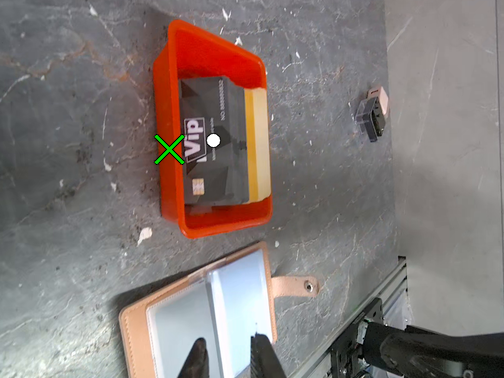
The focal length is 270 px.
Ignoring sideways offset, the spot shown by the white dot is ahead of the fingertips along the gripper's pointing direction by 14 cm.
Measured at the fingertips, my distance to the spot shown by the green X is 13 cm.
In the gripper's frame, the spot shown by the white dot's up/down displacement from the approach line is 4 cm up.
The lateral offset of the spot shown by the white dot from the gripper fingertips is 1 cm left.
